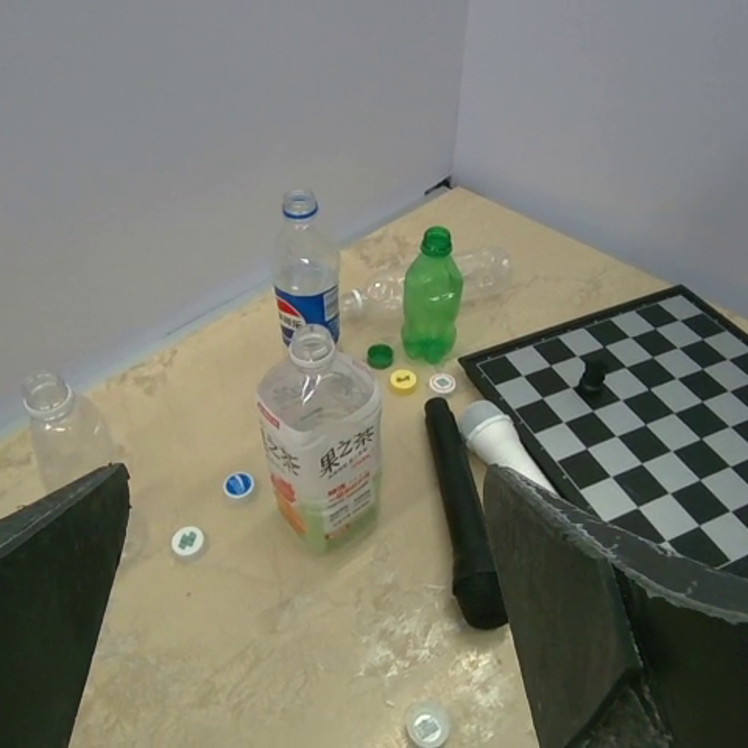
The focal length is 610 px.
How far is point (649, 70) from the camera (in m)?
0.699
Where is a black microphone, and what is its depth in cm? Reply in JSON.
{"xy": [474, 572], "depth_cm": 47.2}
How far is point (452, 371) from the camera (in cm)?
67.9
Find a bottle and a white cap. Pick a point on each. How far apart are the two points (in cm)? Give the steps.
Bottle: pixel (318, 396), depth ≈ 42.0 cm
White cap: pixel (426, 720), depth ≈ 44.2 cm
Gap in the image plane ≈ 25.1 cm
Depth gap = 44.2 - 42.0 = 2.2 cm
Distance = √(gap in the image plane² + depth gap²) = √(25.1² + 2.2²) = 25.2 cm
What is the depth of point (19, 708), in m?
0.096
